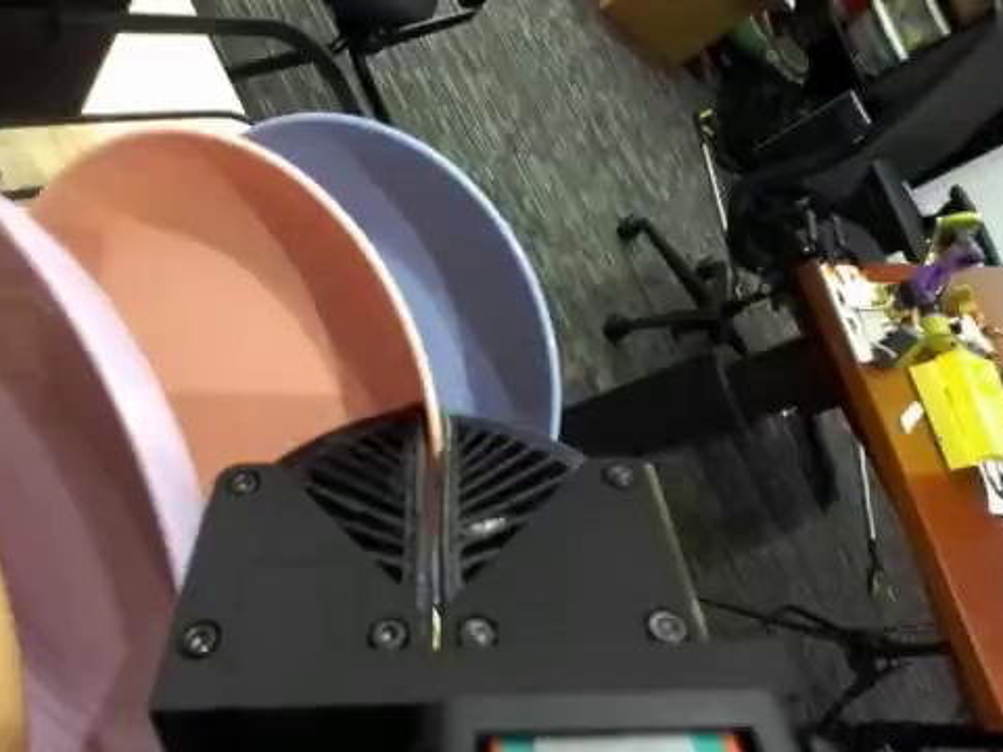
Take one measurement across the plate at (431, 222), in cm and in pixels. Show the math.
Physical size: about 12.5 cm
Edges: (329, 113), (557, 430)
Size in the image = sqrt((557 - 329)^2 + (430 - 113)^2) = 390 px
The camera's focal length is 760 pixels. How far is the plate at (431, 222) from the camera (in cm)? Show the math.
Depth = focal length * physical size / size in the image = 760 * 12.5 / 390 = 24.4 cm
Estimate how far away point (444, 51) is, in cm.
208.9
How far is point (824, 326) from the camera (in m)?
1.136
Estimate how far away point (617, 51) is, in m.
2.798
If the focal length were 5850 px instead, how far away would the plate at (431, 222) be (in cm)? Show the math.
Depth = focal length * physical size / size in the image = 5850 * 12.5 / 390 = 187.5 cm
